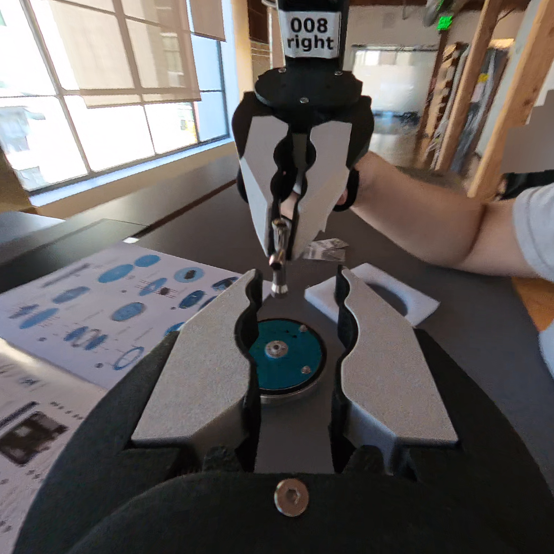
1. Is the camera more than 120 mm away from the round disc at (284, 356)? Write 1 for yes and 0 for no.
1
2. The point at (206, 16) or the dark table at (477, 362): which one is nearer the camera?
The dark table at (477, 362).
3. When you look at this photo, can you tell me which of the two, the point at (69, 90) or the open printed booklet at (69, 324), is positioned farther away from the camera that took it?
The point at (69, 90).
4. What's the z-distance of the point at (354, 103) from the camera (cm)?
19.5 cm.
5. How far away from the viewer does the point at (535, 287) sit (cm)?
196.8 cm.
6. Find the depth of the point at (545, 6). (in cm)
186.1 cm.
